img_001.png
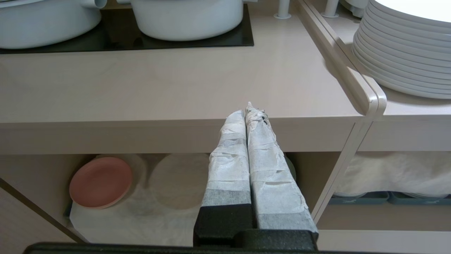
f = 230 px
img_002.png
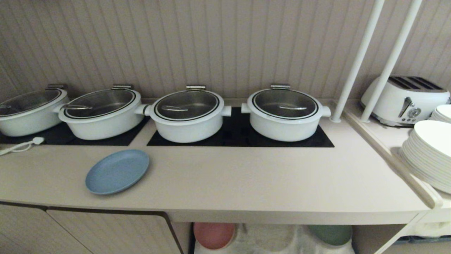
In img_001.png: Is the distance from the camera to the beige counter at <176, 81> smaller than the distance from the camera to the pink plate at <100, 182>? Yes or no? yes
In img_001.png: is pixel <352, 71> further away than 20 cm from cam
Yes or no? yes
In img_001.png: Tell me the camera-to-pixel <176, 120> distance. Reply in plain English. The depth of pixel <176, 120> is 38.4 cm.
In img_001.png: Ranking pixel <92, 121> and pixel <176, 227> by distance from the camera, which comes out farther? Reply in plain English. As for pixel <92, 121> and pixel <176, 227>, the farther away is pixel <176, 227>.
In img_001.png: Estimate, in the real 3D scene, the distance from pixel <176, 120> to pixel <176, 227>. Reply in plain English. Measured point to point, pixel <176, 120> and pixel <176, 227> are 47.0 cm apart.
